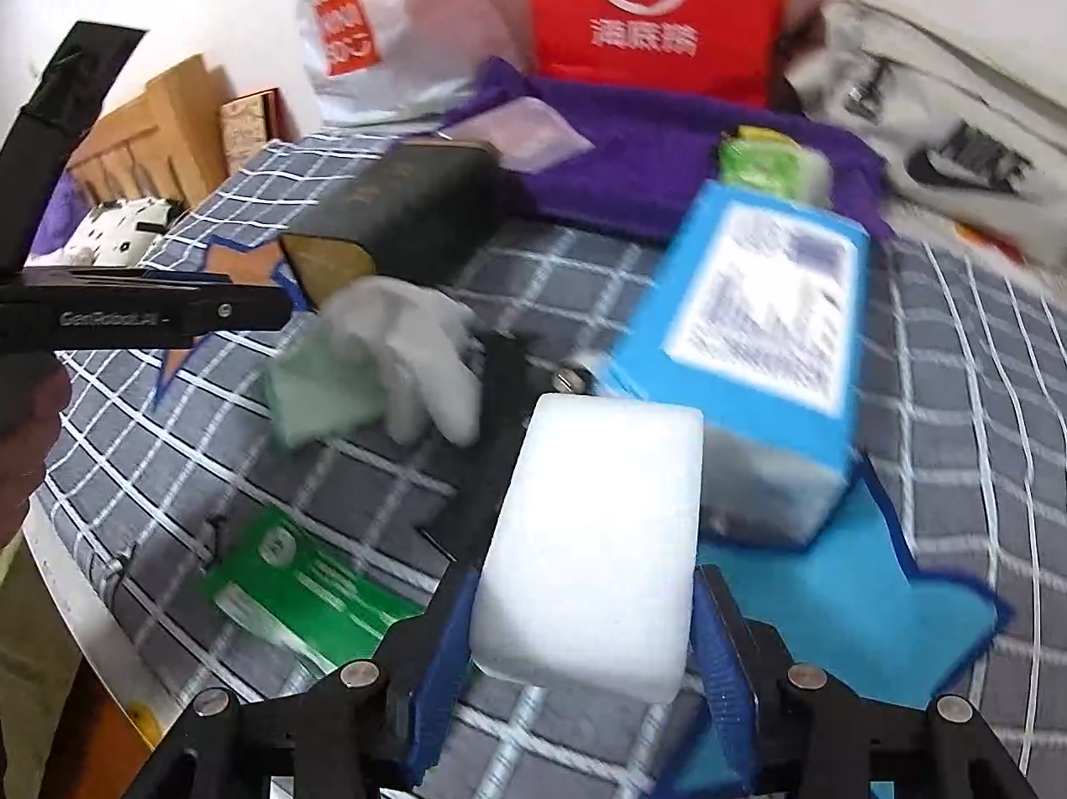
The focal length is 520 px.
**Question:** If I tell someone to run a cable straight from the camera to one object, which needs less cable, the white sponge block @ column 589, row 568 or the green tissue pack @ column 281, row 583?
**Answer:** the white sponge block

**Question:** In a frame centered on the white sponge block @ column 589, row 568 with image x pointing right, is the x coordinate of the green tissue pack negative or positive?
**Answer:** negative

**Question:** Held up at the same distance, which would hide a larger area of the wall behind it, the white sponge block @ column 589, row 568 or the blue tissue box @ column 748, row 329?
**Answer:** the blue tissue box

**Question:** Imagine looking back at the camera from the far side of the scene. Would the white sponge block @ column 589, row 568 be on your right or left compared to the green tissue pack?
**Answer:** left

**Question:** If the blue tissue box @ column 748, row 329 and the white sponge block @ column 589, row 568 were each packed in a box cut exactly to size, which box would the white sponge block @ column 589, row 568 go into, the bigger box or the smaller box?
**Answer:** the smaller box

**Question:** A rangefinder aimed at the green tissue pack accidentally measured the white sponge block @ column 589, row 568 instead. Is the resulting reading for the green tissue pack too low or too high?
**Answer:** too low

